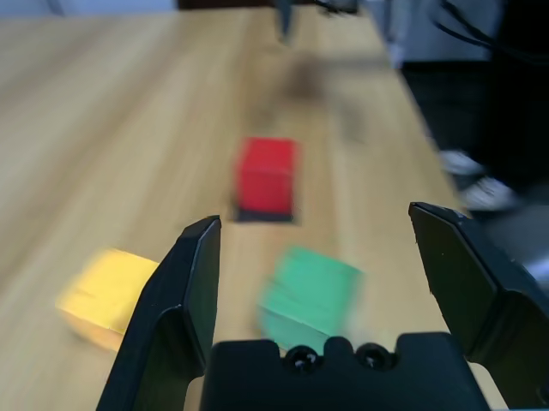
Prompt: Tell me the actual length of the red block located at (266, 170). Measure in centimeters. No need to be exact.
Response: Around 6 cm, longest side.

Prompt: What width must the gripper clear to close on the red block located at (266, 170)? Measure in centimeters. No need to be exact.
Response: Something like 4 cm.

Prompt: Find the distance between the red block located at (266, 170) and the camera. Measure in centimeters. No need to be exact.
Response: Maybe 23 cm.

